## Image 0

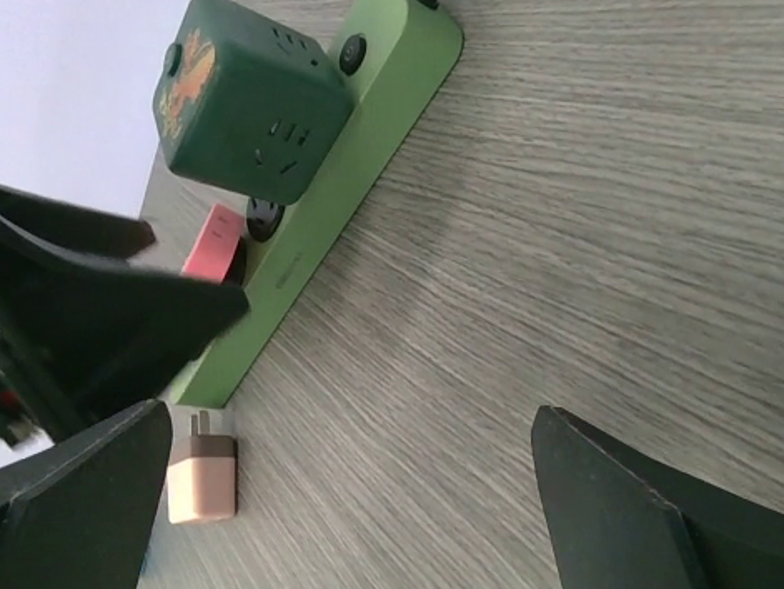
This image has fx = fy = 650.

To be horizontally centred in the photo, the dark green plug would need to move right.
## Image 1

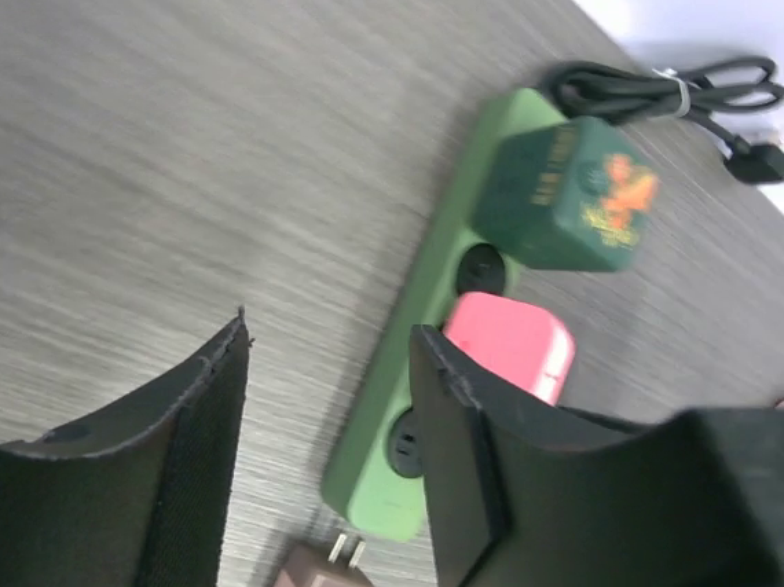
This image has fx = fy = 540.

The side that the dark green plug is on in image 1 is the right.
